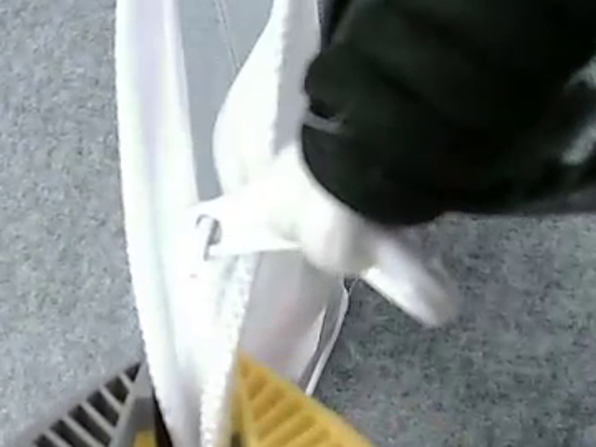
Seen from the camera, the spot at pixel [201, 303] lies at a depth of 13.5 cm.
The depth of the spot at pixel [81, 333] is 36.2 cm.
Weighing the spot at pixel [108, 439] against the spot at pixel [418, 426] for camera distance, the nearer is the spot at pixel [108, 439].
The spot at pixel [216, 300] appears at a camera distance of 13.4 cm.
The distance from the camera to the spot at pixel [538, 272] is 31.6 cm.
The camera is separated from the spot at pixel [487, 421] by 29.8 cm.
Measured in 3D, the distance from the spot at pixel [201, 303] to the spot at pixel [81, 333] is 24.7 cm.
